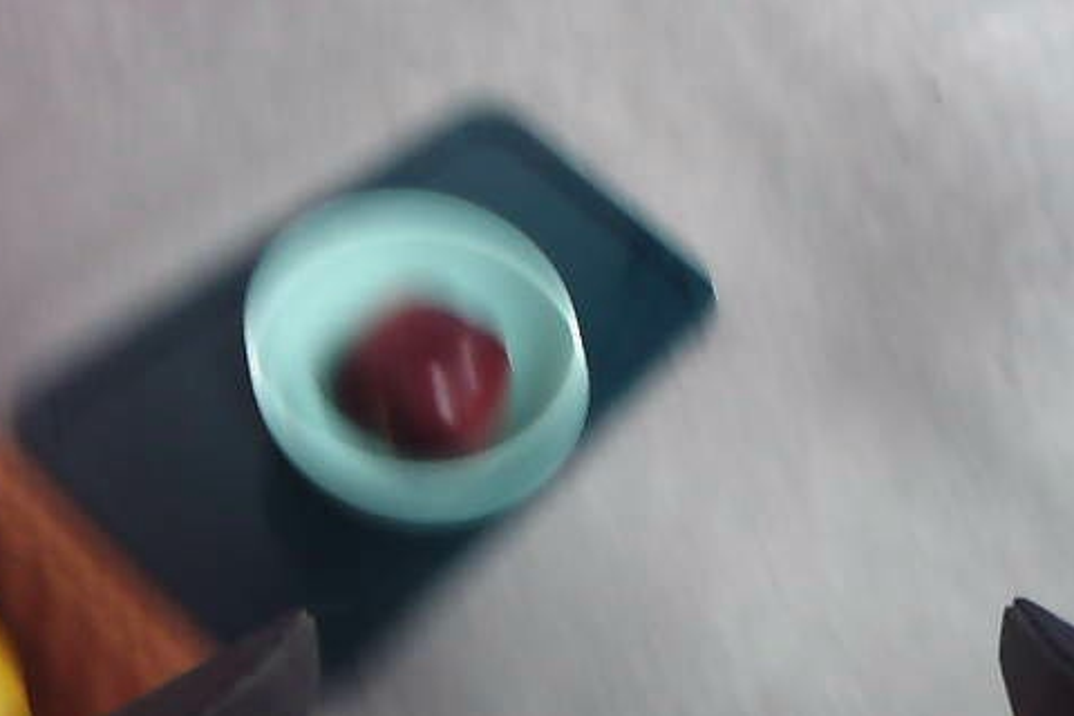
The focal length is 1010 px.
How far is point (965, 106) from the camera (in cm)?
63.1
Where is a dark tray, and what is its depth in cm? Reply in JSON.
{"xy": [151, 435], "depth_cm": 39.1}
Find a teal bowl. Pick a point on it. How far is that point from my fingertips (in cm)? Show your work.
Where the fingertips would meet: pixel (671, 634), depth ≈ 12.3 cm
Teal bowl: pixel (365, 253), depth ≈ 41.5 cm
Forward = object depth − fingertip depth = 41.5 − 12.3 = 29.2 cm
Right of the fingertips ≈ -12.2 cm
Down from the fingertips ≈ -8.6 cm
Total distance = √(forward² + right² + down²) = √(29.2² + (-12.2)² + (-8.6)²) = 32.8 cm
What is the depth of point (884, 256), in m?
0.547
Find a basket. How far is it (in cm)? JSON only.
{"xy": [97, 636], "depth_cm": 30.5}
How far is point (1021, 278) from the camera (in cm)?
56.6
